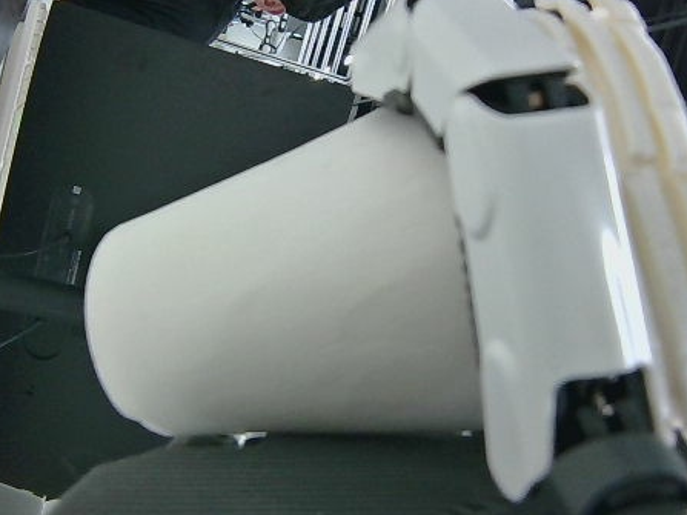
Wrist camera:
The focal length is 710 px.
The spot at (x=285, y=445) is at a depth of 115 millimeters.
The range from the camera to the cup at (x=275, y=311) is 113 millimeters.
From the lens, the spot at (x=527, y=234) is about 89 millimeters away.
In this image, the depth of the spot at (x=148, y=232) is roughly 128 millimeters.
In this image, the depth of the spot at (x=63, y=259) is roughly 736 millimeters.
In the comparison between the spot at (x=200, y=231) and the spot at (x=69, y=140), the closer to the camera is the spot at (x=200, y=231).
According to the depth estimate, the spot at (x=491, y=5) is 106 millimeters from the camera.
